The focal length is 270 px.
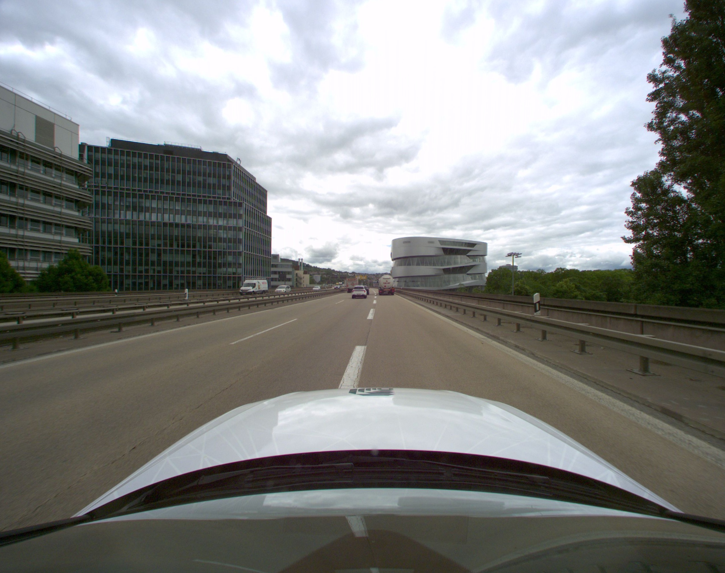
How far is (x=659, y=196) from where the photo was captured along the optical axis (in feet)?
43.2

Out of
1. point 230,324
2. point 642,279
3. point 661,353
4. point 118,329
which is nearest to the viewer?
point 661,353

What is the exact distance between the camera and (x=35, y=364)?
566cm

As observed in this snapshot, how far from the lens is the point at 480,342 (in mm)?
7216

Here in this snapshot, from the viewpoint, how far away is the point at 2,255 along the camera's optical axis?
22.7 m

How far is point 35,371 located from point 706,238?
22336mm

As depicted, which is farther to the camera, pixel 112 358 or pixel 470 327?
pixel 470 327

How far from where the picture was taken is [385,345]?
6972 millimetres

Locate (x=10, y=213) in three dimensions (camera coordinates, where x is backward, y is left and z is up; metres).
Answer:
(-35.05, 46.09, 9.04)

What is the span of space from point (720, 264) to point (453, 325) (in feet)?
39.0

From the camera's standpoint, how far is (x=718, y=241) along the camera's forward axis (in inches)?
457

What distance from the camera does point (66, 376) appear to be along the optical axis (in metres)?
4.96

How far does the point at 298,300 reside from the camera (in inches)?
1136

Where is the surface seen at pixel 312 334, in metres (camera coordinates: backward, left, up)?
(-8.74, 1.78, -1.58)

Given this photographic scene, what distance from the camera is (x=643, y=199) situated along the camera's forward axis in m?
13.8

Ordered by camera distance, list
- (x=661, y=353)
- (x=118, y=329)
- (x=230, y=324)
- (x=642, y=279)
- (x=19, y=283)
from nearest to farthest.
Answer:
(x=661, y=353), (x=118, y=329), (x=230, y=324), (x=642, y=279), (x=19, y=283)

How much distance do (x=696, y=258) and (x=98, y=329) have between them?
24.5 metres

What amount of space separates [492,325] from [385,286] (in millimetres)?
34716

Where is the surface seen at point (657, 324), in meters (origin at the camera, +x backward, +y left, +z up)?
(-5.10, -5.45, -0.73)

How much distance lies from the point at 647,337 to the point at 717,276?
484 inches

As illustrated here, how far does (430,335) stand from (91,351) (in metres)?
9.01

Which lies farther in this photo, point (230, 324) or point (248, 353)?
point (230, 324)

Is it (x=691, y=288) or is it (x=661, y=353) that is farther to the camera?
(x=691, y=288)
